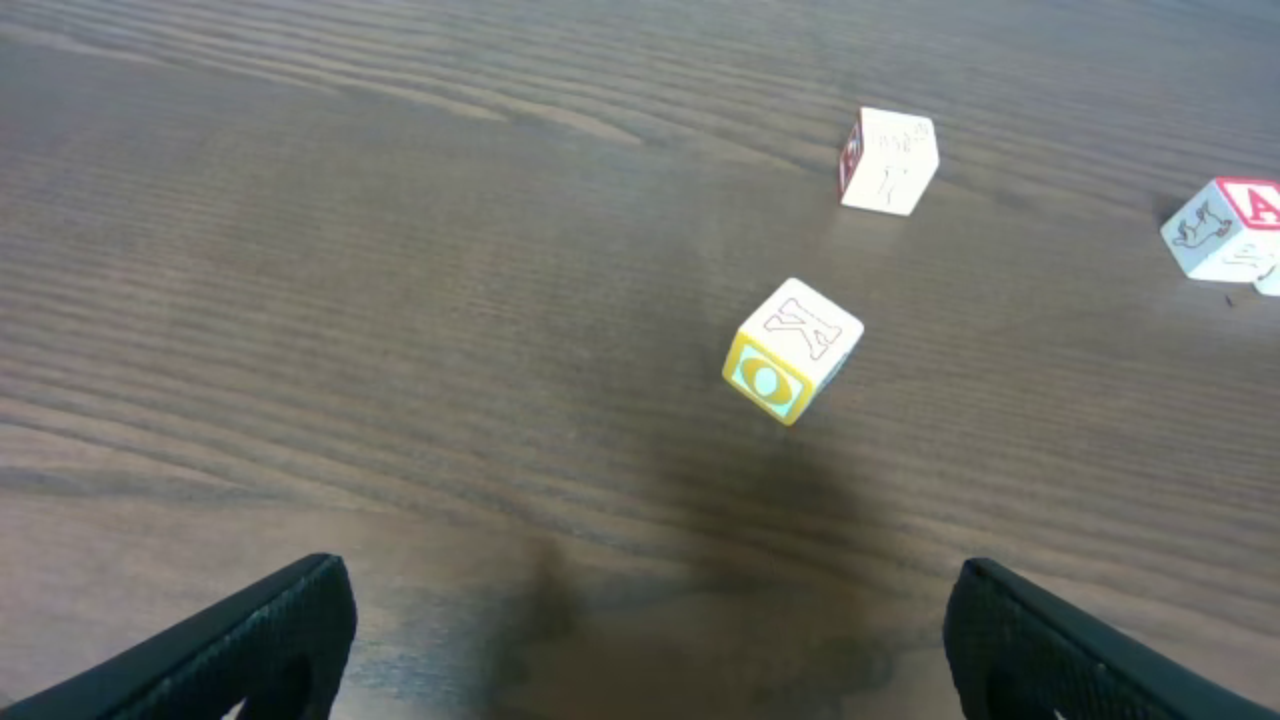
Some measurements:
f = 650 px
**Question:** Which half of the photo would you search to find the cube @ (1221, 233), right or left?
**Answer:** Right

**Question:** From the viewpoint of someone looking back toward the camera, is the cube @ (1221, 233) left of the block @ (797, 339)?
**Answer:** Yes

